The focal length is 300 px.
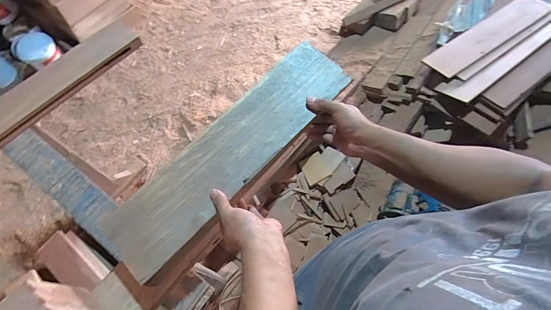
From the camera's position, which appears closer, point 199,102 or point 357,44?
point 357,44

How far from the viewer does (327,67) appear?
0.595 metres

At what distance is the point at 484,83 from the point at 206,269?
3.987ft

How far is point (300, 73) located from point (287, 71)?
0.081 feet

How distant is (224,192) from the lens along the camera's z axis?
0.535m

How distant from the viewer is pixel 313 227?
1303mm

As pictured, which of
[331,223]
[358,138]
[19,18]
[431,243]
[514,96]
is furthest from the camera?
[19,18]

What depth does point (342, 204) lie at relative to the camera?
4.296ft

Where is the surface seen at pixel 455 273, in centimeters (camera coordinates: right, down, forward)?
(12.2, 8.0, 20.3)

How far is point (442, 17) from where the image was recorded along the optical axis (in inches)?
49.71

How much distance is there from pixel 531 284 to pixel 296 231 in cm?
116.2

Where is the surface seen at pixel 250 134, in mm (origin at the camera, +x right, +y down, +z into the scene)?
(-48, -38, 571)

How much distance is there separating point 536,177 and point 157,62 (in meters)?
1.920

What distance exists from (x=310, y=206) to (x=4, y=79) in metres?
1.798

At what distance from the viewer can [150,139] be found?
164.1 cm

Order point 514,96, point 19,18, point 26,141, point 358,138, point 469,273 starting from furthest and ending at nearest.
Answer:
1. point 19,18
2. point 514,96
3. point 26,141
4. point 358,138
5. point 469,273

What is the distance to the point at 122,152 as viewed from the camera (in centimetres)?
159.0

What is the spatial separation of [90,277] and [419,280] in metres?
1.298

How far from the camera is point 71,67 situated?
0.881 meters

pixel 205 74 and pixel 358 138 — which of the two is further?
pixel 205 74

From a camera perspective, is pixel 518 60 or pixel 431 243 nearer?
pixel 431 243

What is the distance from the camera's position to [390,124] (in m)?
1.305

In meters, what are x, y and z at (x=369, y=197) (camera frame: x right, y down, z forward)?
(0.428, 0.193, 1.374)
